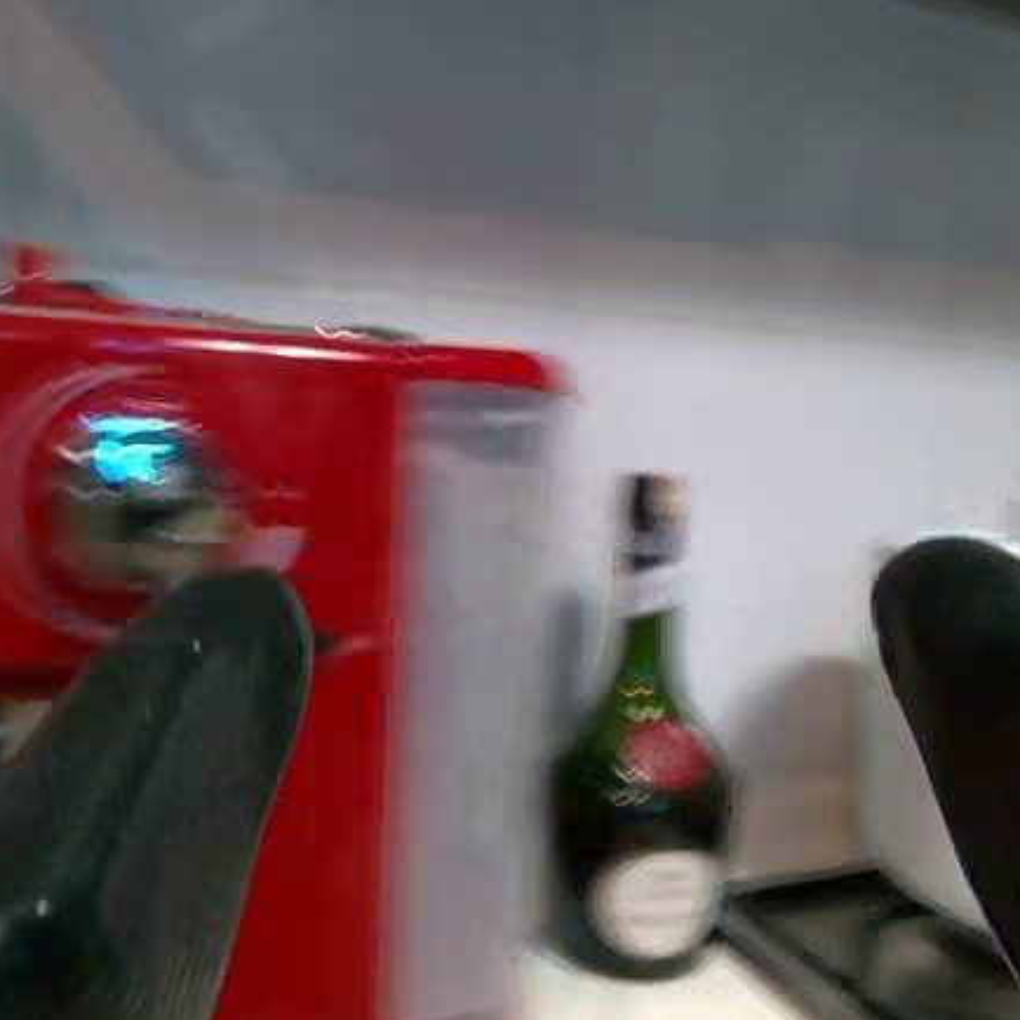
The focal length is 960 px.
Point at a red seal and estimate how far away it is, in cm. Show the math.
Location: (668, 757)
Opposite edges: (666, 720), (666, 790)
Size in the image = 790 - 720 = 70 px
Physical size ~ 3.3 cm
Depth = focal length * physical size / size in the image = 960 * 3.3 / 70 = 45.3 cm
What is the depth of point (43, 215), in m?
0.458
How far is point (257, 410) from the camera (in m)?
0.274
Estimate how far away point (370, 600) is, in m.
0.289
